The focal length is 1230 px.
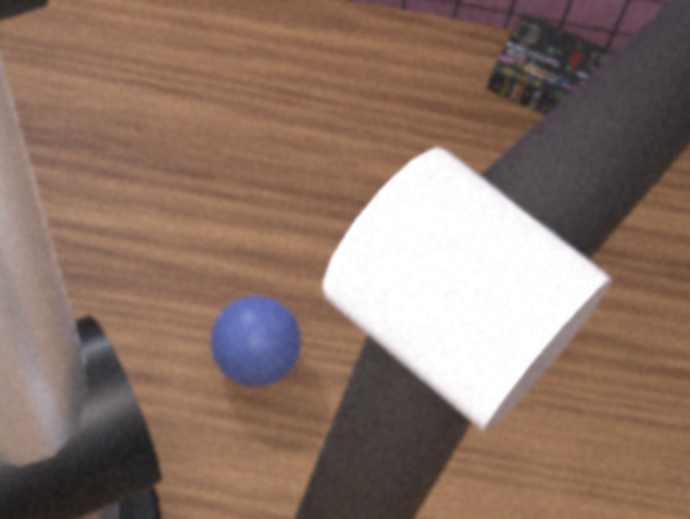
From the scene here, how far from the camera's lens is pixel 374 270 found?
36.2 cm

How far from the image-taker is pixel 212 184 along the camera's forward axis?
0.999 metres

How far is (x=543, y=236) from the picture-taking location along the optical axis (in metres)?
0.365

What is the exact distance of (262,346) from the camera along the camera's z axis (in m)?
0.863

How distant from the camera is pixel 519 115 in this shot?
1.066m

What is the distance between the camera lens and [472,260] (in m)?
0.353
